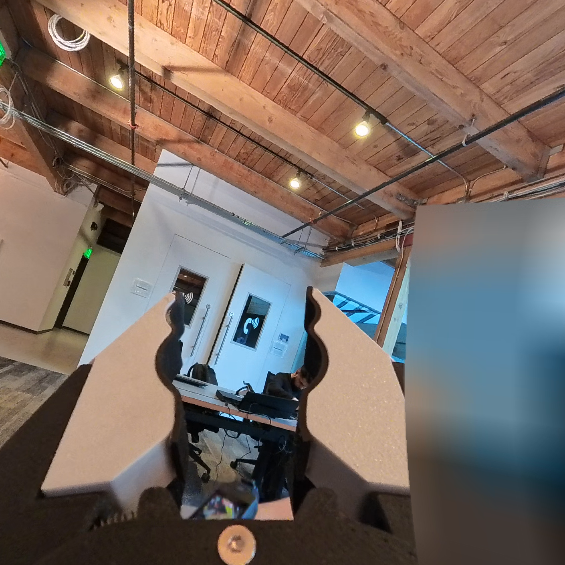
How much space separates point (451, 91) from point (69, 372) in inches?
199.49

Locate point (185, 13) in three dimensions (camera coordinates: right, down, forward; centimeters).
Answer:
(-81.2, -209.3, 279.4)

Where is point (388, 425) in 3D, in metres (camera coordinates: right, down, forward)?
(0.024, 0.034, 0.073)

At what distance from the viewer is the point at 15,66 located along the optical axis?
345.9 centimetres

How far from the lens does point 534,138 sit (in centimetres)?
298.5

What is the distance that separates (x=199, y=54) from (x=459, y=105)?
2.194 meters

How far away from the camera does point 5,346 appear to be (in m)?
4.205

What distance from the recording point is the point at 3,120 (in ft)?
11.487

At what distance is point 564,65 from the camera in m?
2.449

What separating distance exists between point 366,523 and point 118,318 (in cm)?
486.2

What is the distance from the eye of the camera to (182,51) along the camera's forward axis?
9.976ft

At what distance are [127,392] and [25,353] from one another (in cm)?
563.5

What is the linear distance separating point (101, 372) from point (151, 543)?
51mm

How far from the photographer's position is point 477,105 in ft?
8.855

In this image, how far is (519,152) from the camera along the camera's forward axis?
9.475 ft

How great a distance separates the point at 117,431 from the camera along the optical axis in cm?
6.5

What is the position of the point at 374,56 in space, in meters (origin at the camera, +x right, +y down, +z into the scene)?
(0.559, -1.412, 2.377)
